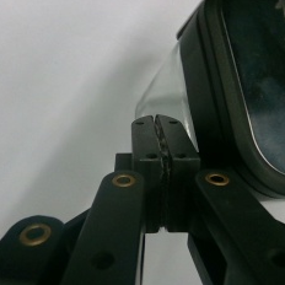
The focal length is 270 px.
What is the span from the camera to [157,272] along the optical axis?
0.141 metres

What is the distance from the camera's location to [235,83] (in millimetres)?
100

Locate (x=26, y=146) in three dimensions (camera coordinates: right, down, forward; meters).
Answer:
(-0.062, 0.002, 0.140)

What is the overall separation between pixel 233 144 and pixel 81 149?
0.086 metres

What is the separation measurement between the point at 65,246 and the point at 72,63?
129mm

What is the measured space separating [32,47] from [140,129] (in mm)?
98

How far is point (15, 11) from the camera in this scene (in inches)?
6.42

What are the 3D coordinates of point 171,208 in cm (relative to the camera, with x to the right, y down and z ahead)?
(0.9, 2.1, 8.7)

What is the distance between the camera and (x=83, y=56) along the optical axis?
168mm

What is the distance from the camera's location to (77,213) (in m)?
0.138

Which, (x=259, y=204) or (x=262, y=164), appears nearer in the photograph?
(x=259, y=204)

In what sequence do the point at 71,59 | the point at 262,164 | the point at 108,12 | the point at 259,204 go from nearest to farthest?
the point at 259,204 < the point at 262,164 < the point at 71,59 < the point at 108,12

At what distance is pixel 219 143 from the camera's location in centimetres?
8.9

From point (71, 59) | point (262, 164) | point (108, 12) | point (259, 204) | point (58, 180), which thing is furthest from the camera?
point (108, 12)

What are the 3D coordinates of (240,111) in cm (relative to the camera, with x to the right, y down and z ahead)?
(3.5, -1.1, 9.7)

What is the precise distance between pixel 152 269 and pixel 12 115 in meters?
0.112

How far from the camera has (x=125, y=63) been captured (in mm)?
176

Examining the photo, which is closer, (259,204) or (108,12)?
(259,204)

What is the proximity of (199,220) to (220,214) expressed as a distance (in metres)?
0.016

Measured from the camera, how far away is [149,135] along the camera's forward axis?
101 millimetres

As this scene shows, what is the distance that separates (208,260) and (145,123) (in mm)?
63

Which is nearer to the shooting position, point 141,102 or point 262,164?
point 262,164

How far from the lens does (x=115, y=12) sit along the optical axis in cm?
18.7
